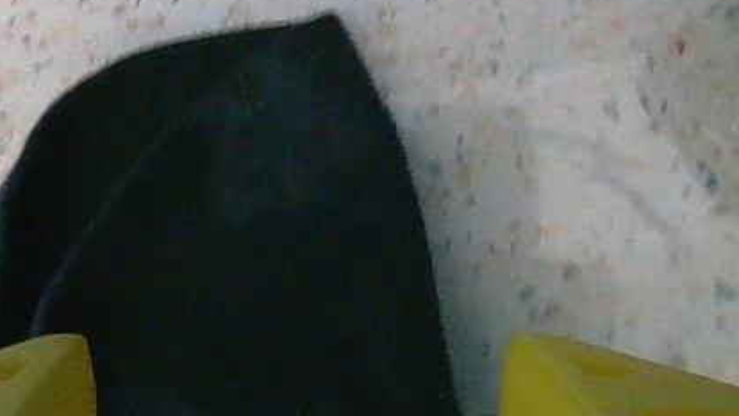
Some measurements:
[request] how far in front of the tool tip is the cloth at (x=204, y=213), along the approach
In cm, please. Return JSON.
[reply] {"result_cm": 4}
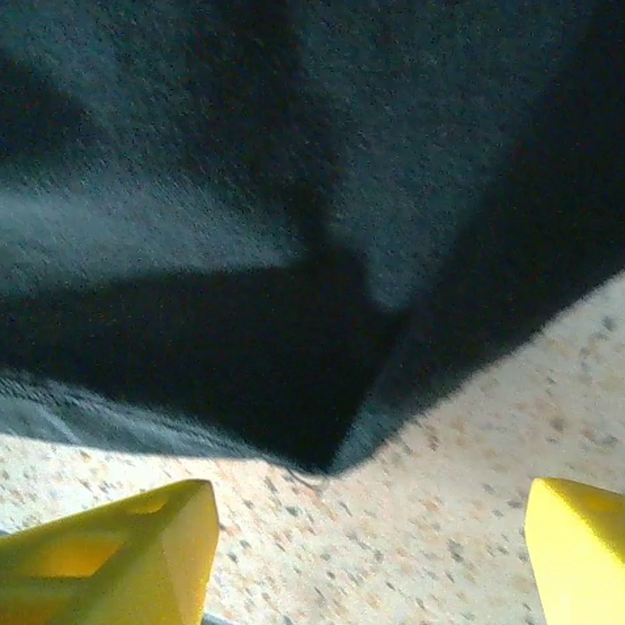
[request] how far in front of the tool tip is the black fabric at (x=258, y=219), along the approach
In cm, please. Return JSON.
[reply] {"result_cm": 4}
